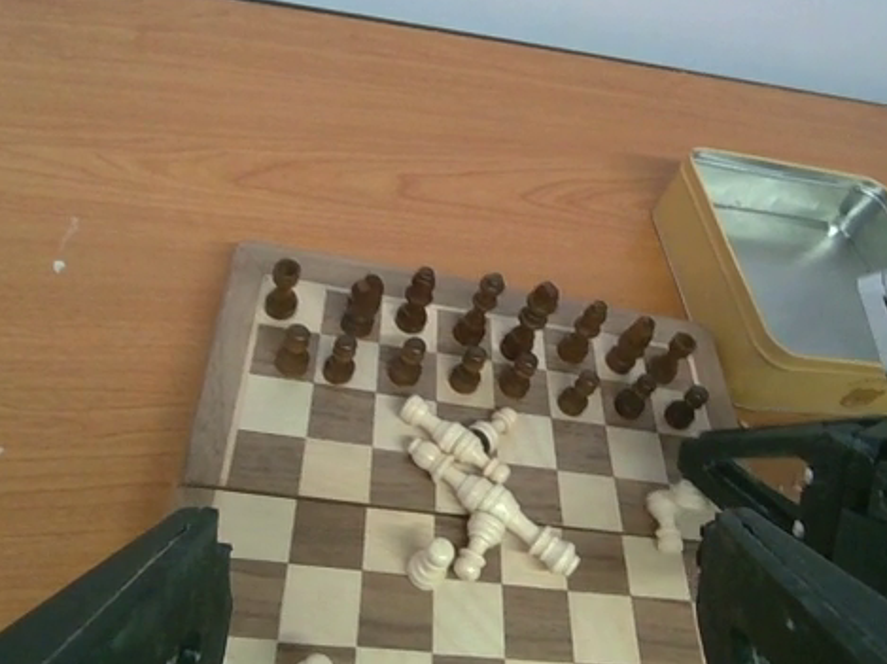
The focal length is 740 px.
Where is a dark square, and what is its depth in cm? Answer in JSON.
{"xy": [534, 615], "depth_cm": 31.4}
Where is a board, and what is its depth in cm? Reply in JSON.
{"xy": [519, 653], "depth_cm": 30.3}
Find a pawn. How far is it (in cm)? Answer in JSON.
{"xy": [572, 400], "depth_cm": 38.1}
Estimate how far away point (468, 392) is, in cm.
37.7
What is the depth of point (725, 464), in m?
0.319
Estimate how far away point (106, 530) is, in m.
0.313
